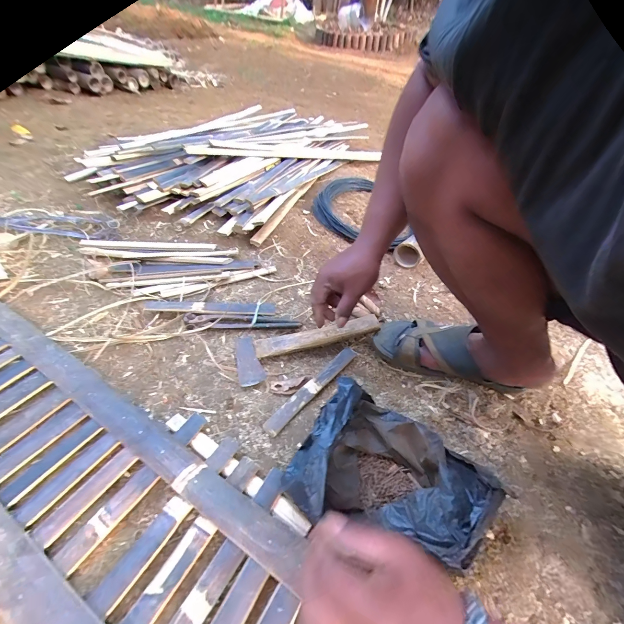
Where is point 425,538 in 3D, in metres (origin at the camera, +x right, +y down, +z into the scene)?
(0.127, 0.253, 0.336)

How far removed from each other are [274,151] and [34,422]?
3.121 ft

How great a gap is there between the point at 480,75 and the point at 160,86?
99.77 inches

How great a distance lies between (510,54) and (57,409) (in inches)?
24.32

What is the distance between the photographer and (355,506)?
0.38 meters

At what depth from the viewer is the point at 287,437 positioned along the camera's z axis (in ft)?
1.47

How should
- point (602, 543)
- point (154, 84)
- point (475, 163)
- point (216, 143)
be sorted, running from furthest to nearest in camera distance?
point (154, 84) > point (216, 143) > point (602, 543) > point (475, 163)

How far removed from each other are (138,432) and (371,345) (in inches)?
15.82

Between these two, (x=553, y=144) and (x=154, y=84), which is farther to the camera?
(x=154, y=84)

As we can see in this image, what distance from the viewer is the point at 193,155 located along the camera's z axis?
833 mm

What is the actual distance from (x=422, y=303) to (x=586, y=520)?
41.3 centimetres

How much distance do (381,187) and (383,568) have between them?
16.02 inches

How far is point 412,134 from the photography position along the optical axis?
30.5 cm

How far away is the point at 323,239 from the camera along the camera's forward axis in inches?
31.82

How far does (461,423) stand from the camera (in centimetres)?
48.3

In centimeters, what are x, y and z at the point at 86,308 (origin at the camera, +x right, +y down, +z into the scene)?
(-43.9, -0.7, 58.7)

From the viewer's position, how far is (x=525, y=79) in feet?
0.59

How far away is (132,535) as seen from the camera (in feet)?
1.16

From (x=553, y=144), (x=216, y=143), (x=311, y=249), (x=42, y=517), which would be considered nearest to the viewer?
(x=553, y=144)

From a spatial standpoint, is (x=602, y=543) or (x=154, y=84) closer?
(x=602, y=543)

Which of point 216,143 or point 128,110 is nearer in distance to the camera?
point 216,143

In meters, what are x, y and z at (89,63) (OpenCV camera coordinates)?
(-1.098, -1.228, 1.484)

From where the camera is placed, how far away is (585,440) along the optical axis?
47.2cm
